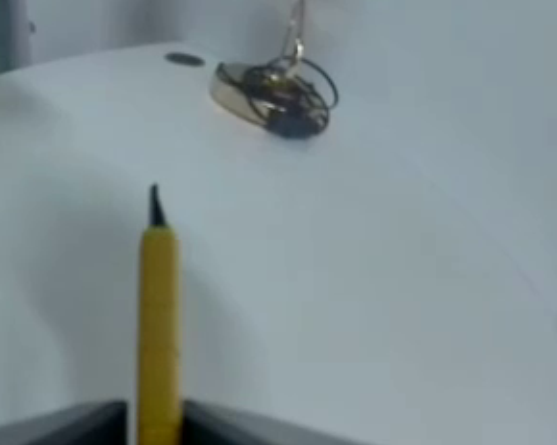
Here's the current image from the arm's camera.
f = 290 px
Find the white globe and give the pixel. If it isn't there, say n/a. n/a
Locate the knife with one point. If it isn't there, say n/a. (156, 357)
Can you measure the table at (375, 296) to the point at (273, 102)? Measure in inches. Tell me briefly. If it isn't there, say n/a. It comes to 9.1in.
